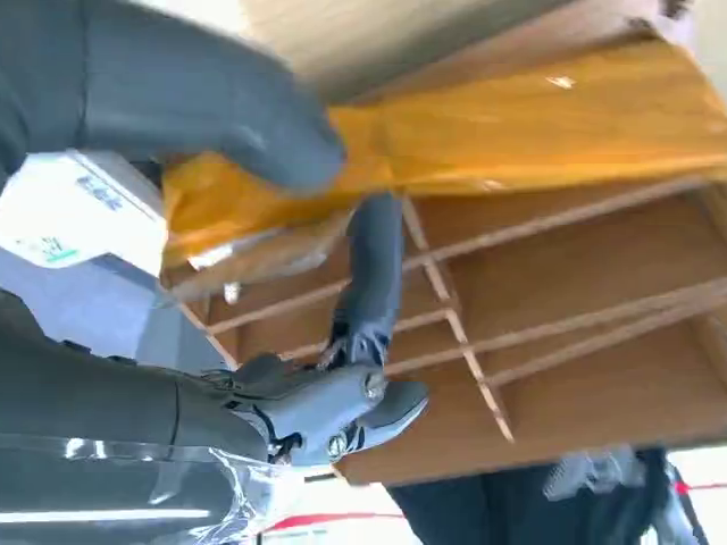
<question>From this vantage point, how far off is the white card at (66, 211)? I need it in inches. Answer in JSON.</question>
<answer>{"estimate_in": 7.9}</answer>
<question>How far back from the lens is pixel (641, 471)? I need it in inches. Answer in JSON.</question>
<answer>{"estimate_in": 33.7}</answer>
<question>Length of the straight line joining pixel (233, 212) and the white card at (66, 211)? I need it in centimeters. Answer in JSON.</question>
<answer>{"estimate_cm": 8.3}</answer>
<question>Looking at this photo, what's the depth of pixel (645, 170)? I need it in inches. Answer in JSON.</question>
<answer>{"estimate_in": 5.9}</answer>
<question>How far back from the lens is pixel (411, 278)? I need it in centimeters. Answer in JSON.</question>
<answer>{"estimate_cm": 19.5}</answer>
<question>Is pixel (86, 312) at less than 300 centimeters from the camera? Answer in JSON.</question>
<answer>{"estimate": true}</answer>
